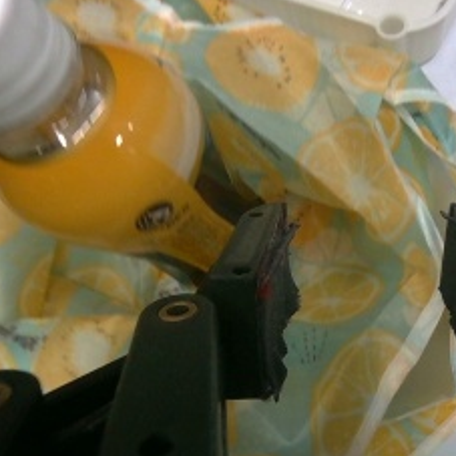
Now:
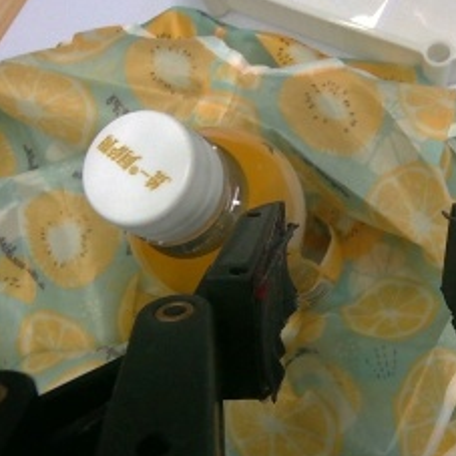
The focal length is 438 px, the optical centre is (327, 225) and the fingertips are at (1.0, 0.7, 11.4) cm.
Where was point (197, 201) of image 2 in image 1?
[15, 67]
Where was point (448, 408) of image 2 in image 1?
[383, 399]
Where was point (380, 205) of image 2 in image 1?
[313, 166]
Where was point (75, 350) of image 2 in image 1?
out of view
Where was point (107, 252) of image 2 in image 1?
[12, 219]
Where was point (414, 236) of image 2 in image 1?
[351, 201]
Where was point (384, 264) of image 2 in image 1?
[331, 251]
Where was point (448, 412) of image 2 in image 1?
[383, 404]
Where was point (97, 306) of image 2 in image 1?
out of view
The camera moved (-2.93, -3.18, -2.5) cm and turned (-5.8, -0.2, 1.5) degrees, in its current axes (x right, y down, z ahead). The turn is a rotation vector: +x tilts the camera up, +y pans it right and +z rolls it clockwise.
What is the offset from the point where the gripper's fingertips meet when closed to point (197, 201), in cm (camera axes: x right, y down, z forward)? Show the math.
Match in image 1: (15, 67)
Lens distortion: small
With the camera's turn undone = (15, 67) rotated by (5.8, 0.2, -1.5) degrees = (-1, 24)
Parallax in x = -1 - 197 = -198 px
Pixels from centre = -1 - 327 = -328 px
Depth = (focal length * move right - pixels from centre * move ahead) / parallax = (438 * (-2.93) - (-328) * (-2.5)) / (-198) = (-1283.34 - 820) / (-198) = -2103.34 / (-198) = 10.6 cm
Right of the camera = (x - centre x) * depth / focal length = (197 - 327) * 10.6 / 438 = -3.1 cm
Down from the camera = (y - centre y) * depth / focal length = (201 - 225) * 10.6 / 438 = -0.6 cm
Offset = (right, down, depth) - fingertips = (-3.1, -0.6, 10.6) - (1.0, 0.7, 11.4) = (-4.1, -1.3, -0.8) cm
Is that point where the fingertips would close? maybe
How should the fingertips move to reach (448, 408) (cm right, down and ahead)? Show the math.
Match in image 1: (383, 399)
Lens distortion: small
With the camera's turn undone = (383, 399) rotated by (5.8, 0.2, -1.5) degrees = (386, 348)
Parallax in x = 386 - 448 = -62 px
Pixels from centre = 386 - 327 = 59 px
Depth = (focal length * move right - pixels from centre * move ahead) / parallax = (438 * (-2.93) - 59 * (-2.5)) / (-62) = (-1283.34 - (-147.5)) / (-62) = -1135.84 / (-62) = 18.3 cm
Right of the camera = (x - centre x) * depth / focal length = (448 - 327) * 18.3 / 438 = 5.1 cm
Down from the camera = (y - centre y) * depth / focal length = (408 - 225) * 18.3 / 438 = 7.6 cm
Offset = (right, down, depth) - fingertips = (5.1, 7.6, 18.3) - (1.0, 0.7, 11.4) = (4.1, 6.9, 6.9) cm
Is that point where the fingertips would close? no
